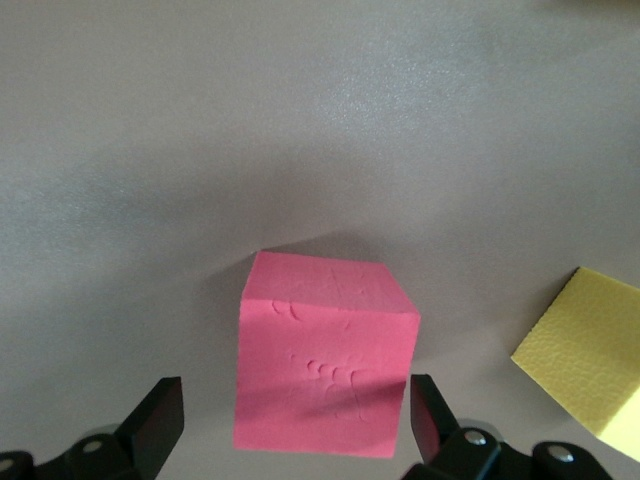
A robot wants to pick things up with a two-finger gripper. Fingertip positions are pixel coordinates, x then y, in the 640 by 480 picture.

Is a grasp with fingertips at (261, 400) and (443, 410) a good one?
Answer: No

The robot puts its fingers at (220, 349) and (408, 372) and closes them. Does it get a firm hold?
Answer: Yes

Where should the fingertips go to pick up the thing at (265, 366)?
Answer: [[223, 374], [419, 306]]

